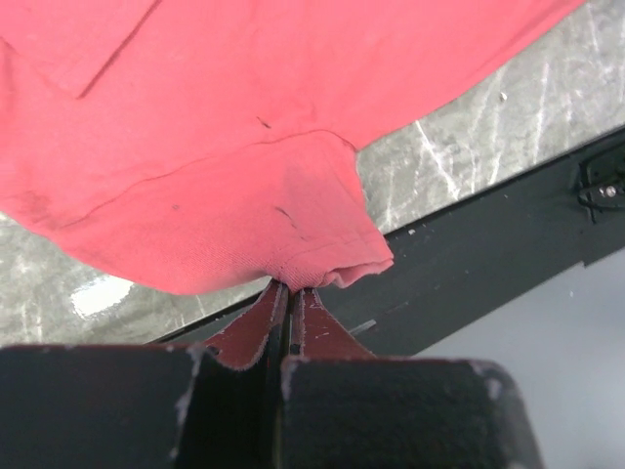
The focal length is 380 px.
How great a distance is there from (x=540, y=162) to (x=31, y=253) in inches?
17.41

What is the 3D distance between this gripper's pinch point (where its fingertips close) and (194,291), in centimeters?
12.6

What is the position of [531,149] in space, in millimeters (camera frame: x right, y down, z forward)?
(213, -84, 366)

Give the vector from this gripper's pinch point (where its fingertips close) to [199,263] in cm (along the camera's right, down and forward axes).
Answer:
(-6.5, -0.1, 9.3)

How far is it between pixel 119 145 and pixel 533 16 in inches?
14.05

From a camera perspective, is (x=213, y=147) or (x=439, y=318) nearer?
(x=213, y=147)

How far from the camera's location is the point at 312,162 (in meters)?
0.282

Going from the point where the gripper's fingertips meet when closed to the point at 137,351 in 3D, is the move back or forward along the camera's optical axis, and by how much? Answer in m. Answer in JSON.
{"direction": "back", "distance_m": 0.115}

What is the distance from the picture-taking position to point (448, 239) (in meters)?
0.355

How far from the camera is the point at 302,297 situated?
0.115 m

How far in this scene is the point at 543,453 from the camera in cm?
44.3

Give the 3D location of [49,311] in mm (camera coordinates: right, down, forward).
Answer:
(-189, 54, 273)

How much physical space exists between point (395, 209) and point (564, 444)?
37.2 cm

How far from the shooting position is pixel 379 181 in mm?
327

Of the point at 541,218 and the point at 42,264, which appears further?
the point at 541,218

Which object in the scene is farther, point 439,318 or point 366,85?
point 439,318

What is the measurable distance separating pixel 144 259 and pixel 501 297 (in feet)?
1.096

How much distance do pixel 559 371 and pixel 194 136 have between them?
0.456 m

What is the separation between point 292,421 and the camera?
3.0 cm

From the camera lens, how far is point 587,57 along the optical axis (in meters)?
0.365

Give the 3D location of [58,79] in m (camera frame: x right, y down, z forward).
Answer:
(-0.164, -0.102, 0.246)

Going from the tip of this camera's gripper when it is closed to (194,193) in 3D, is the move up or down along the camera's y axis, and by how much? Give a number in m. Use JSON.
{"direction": "up", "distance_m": 0.048}

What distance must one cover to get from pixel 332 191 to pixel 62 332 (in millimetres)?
223

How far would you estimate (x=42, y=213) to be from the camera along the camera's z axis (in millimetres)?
254

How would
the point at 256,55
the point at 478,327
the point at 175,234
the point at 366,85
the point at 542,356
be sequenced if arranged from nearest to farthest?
the point at 175,234 → the point at 256,55 → the point at 366,85 → the point at 478,327 → the point at 542,356

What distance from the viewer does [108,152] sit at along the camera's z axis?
0.862 ft

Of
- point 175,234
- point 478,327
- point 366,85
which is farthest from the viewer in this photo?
point 478,327
